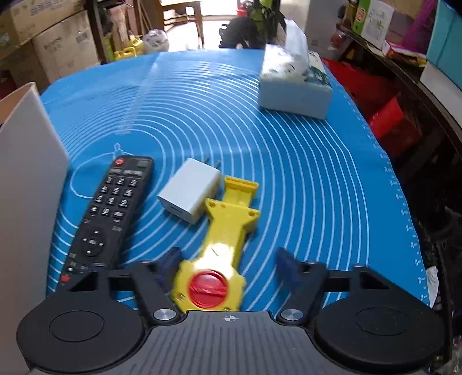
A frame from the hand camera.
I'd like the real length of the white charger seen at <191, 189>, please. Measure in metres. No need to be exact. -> 0.05
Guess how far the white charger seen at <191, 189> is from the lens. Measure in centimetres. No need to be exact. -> 17
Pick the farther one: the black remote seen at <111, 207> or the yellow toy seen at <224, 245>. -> black remote
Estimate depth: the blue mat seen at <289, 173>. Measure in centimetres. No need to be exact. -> 21
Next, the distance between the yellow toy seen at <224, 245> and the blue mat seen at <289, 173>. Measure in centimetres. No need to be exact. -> 11
